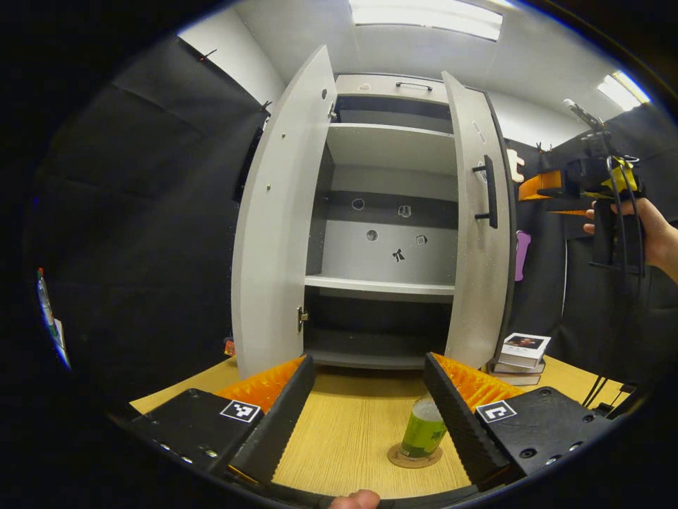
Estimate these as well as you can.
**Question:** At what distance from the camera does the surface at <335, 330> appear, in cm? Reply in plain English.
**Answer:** The z-distance from the camera to the surface at <335, 330> is 65.4 centimetres.

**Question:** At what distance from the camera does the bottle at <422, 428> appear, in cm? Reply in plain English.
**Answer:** The z-distance from the camera to the bottle at <422, 428> is 19.0 centimetres.

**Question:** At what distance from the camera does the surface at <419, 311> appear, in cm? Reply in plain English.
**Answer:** The z-distance from the camera to the surface at <419, 311> is 66.7 centimetres.

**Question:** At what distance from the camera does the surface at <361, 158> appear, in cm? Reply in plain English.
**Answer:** The z-distance from the camera to the surface at <361, 158> is 66.7 centimetres.

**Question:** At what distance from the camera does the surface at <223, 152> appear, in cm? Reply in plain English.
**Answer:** The z-distance from the camera to the surface at <223, 152> is 90.3 centimetres.

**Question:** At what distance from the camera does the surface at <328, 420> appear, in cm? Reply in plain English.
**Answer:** The z-distance from the camera to the surface at <328, 420> is 35.2 centimetres.

